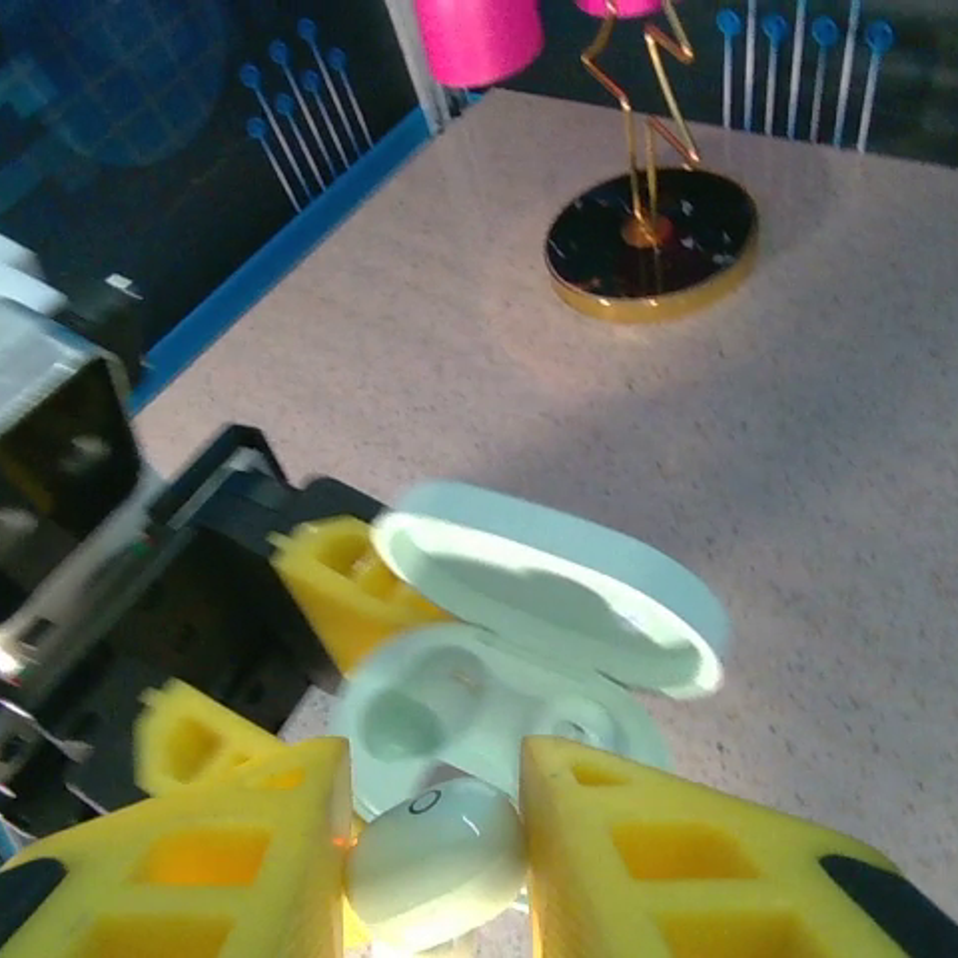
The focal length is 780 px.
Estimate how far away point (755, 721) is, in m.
0.385
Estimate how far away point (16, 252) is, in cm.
15.1
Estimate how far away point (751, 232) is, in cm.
54.4
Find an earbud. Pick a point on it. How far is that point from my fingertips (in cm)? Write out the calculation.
Where the fingertips would meet: pixel (435, 777), depth: about 9.3 cm
Earbud: pixel (436, 867), depth: about 8.0 cm
Forward = object depth - fingertip depth = 8.0 - 9.3 = -1.3 cm
Right of the fingertips: about 0.0 cm
Down from the fingertips: about 0.5 cm
Total distance = sqrt(forward^2 + right^2 + down^2) = sqrt((-1.3)^2 + 0.0^2 + 0.5^2) = 1.4 cm
